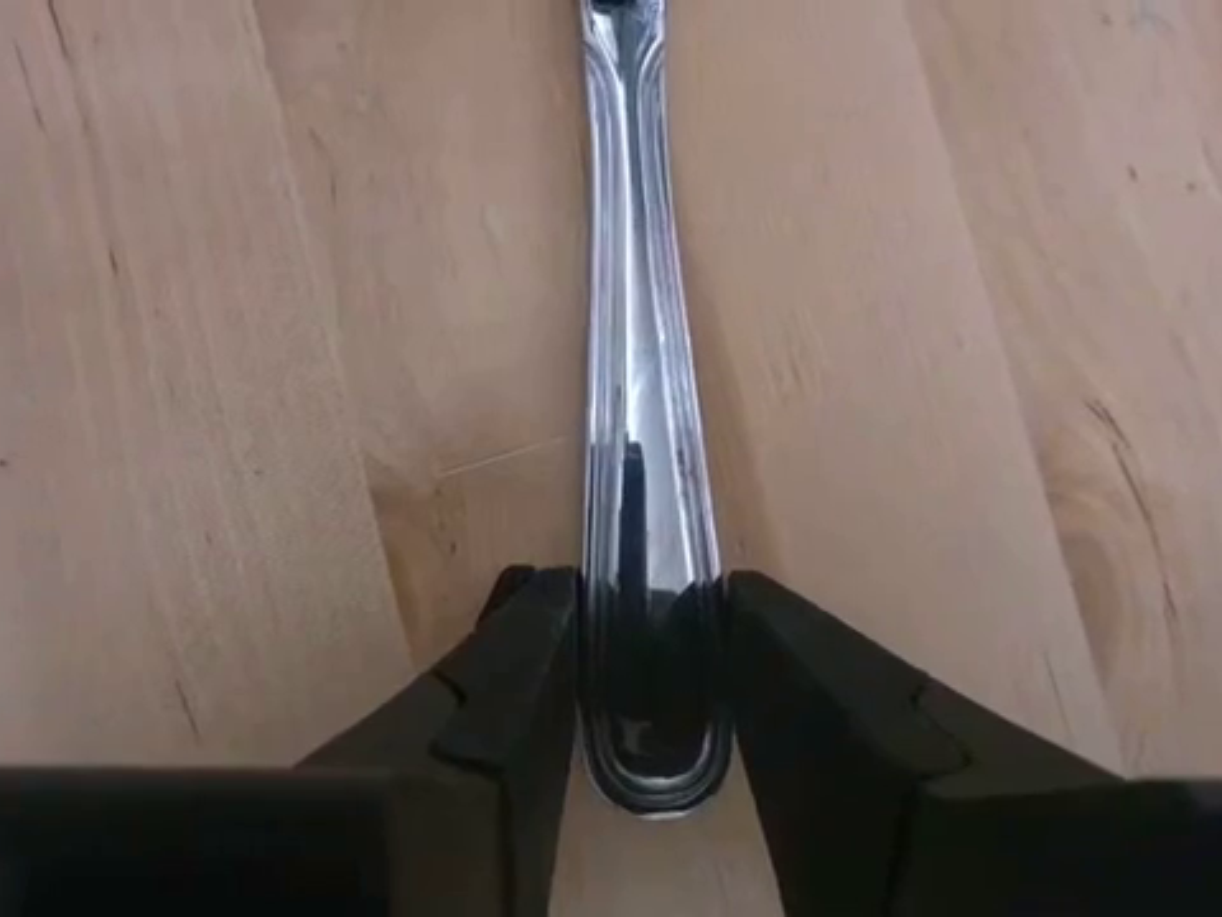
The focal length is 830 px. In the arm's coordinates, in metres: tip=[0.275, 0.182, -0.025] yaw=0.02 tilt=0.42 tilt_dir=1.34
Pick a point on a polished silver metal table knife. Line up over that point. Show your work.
Polished silver metal table knife: at (637, 383)
Going straight down, the gripper lands at: (663, 603)
Error right in the picture ≈ -0.005 m
Error up in the picture ≈ 0.028 m
Picture right, in the arm's axes = (cos(yaw), sin(yaw)) = (cos(0.02), sin(0.02)) = (1.000, 0.020)
Picture up, in the arm's axes = (-sin(yaw), cos(yaw)) = (-0.020, 1.000)
Move = error right · picture right + error up · picture up = -0.005 · (1.000, 0.020) + 0.028 · (-0.020, 1.000) = (-0.006, 0.028) m
Goal = tip + move = (0.275, 0.182) + (-0.006, 0.028) = (0.269, 0.210) m
Length of the move = √((-0.006)² + 0.028²) = 0.029 m
Lined up before the move (within 0.02 m)? 0.029 ≥ 0.02, so no
